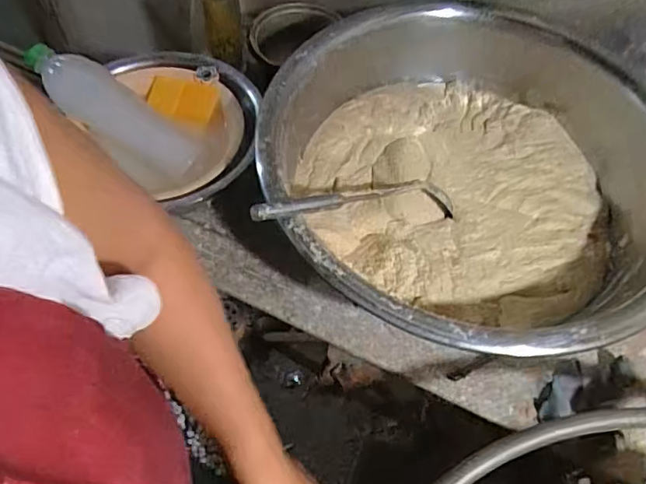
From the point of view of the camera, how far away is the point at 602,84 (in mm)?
875

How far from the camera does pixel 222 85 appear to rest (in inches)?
34.15

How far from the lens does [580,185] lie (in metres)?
0.834

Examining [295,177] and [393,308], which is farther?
[295,177]

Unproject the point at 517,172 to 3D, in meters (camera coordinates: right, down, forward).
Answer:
(0.310, -0.111, 0.836)

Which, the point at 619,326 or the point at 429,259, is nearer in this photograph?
the point at 619,326

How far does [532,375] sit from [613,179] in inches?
16.73

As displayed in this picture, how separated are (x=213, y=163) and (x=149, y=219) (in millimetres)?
481

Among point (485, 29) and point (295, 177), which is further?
point (485, 29)

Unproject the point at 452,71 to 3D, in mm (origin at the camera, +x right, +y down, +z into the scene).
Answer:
(233, -306, 936)

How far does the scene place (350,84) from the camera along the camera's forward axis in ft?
2.939

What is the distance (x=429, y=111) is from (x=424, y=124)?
3.0 cm

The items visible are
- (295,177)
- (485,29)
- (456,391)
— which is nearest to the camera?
(456,391)

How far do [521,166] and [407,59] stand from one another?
26.9 cm

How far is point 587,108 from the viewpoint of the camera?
0.906 m

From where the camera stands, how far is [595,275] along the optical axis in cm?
75.5

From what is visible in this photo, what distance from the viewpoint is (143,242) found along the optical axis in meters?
0.340

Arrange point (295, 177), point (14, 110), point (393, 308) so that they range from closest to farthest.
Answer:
point (14, 110), point (393, 308), point (295, 177)

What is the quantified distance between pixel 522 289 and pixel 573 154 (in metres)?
0.280

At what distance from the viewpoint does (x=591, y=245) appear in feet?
2.558

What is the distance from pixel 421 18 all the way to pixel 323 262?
1.685ft

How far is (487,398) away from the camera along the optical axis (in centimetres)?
71.4

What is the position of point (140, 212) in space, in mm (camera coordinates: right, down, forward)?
(-114, -18, 332)
